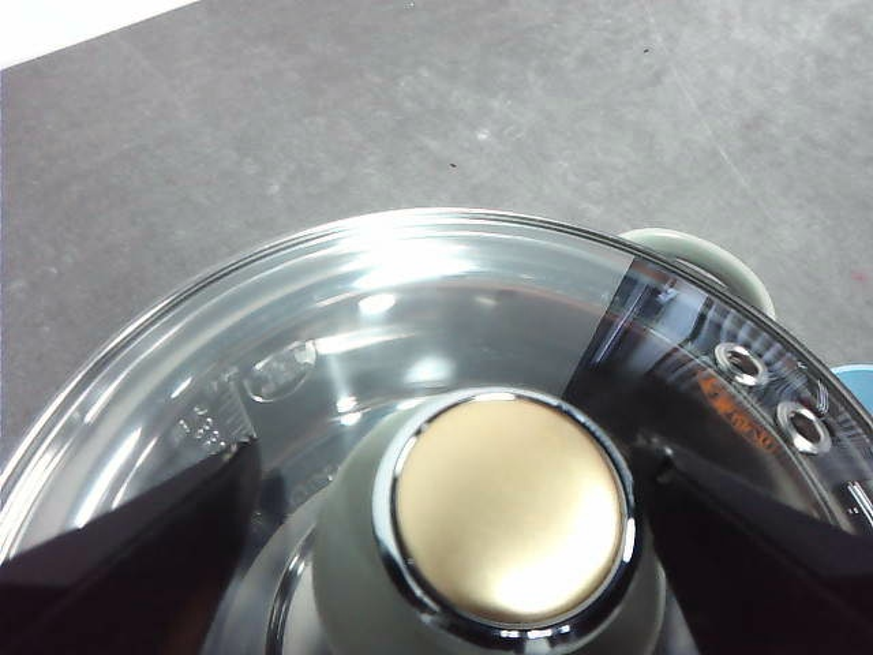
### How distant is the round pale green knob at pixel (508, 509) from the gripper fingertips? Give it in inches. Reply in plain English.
From the end effector fingertips to the round pale green knob at pixel (508, 509) it is 1 in.

